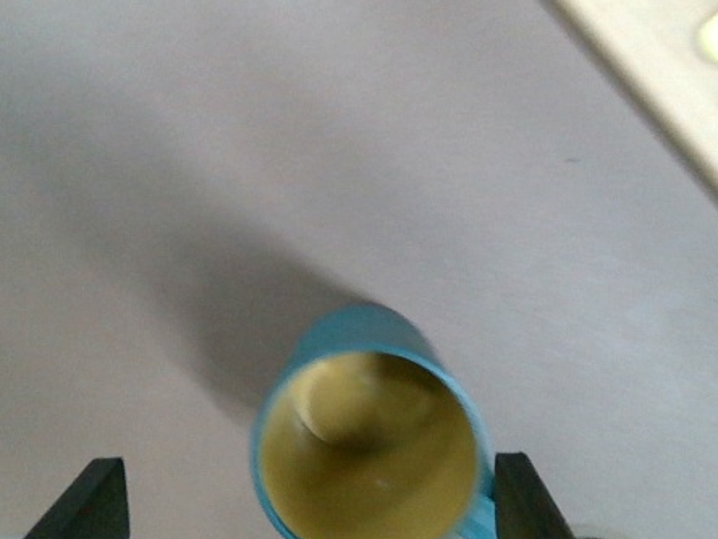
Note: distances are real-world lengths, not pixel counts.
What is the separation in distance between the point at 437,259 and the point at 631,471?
14.9 cm

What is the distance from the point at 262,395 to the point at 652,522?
20.9 centimetres

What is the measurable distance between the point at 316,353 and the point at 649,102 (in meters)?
0.194

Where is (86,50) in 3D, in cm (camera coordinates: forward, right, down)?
(28.7, -12.9, -10.3)

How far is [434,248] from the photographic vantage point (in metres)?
0.301

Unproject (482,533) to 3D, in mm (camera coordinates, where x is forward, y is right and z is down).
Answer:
(232, 45, 95)

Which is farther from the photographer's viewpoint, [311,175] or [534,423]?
[534,423]

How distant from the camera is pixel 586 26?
28.5 centimetres

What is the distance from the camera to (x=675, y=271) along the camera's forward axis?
31.1 centimetres

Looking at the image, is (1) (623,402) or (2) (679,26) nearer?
(2) (679,26)

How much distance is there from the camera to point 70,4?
284 millimetres

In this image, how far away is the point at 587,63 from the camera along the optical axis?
0.292 metres

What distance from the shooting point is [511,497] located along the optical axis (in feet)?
0.439

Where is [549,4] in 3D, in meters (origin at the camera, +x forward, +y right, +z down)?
(0.287, 0.089, -0.125)

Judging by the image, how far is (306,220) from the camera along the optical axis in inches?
11.77

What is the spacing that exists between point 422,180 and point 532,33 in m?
0.087

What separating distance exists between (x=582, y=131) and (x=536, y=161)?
0.026m

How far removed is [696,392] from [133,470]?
0.284m

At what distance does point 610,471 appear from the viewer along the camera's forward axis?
1.058 feet

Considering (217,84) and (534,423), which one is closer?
(217,84)

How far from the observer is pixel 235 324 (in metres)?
0.304
